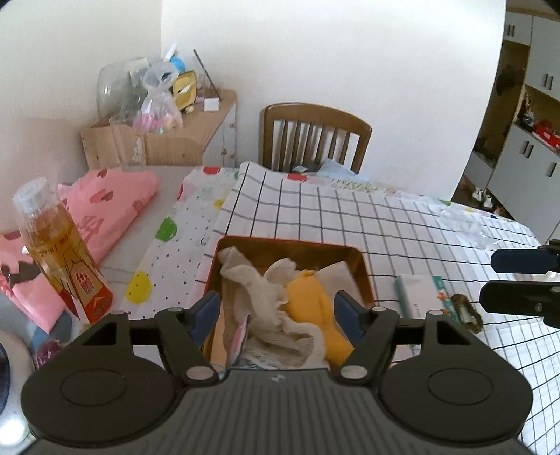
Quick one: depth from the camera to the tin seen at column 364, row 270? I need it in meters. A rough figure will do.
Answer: 0.30 meters
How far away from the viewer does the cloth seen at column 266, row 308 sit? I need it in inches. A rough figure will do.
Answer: 10 inches
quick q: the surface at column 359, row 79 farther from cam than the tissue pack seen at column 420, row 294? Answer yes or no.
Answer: yes
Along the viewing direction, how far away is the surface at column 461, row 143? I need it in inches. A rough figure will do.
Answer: 44 inches
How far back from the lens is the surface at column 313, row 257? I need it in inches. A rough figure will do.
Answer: 13 inches
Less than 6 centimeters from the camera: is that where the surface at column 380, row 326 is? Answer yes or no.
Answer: no
